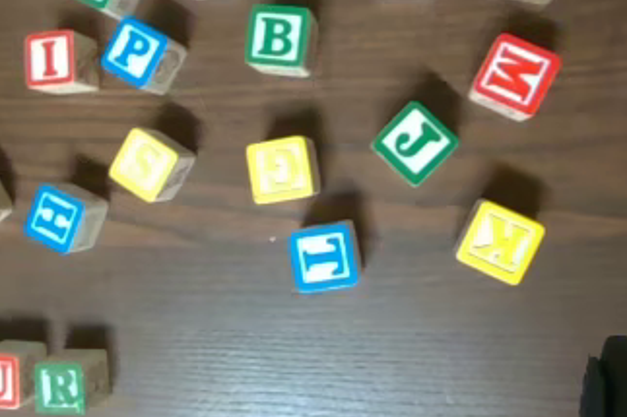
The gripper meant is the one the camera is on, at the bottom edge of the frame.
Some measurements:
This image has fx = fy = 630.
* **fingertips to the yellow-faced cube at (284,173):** 22.2cm
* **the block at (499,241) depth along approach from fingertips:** 17.8cm
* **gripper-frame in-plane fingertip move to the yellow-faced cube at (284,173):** 1.3cm right and 5.6cm down
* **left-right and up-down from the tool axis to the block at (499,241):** 11.1cm right and 7.4cm down
